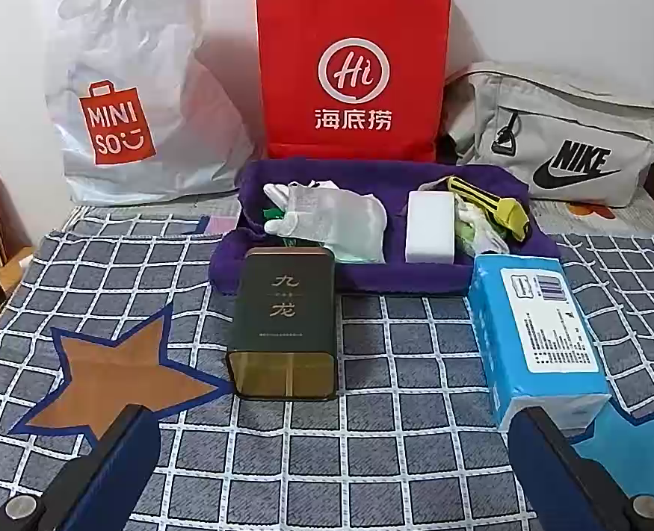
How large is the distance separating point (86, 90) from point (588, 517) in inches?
21.83

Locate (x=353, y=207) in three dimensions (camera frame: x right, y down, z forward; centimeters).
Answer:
(2.9, -6.3, 49.8)

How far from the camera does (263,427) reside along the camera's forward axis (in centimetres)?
33.7

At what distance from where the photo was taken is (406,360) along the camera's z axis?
386mm

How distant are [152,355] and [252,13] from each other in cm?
47.9

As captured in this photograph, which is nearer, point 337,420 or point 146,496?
point 146,496

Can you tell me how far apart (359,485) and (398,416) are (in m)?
0.068

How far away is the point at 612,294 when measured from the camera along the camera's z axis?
439 mm

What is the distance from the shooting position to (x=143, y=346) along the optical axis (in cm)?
38.9

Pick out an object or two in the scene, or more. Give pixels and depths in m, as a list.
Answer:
- checked cloth [342, 498]: 0.292 m

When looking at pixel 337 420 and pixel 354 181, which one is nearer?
pixel 337 420

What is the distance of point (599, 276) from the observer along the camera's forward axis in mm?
464

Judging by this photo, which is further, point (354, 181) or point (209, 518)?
point (354, 181)

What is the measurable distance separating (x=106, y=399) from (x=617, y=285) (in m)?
0.554

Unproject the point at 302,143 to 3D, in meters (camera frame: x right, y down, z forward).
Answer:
(-0.033, -0.160, 0.590)

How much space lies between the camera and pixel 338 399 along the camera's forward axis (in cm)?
35.7

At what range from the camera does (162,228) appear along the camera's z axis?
52.9cm

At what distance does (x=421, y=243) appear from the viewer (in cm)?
46.0
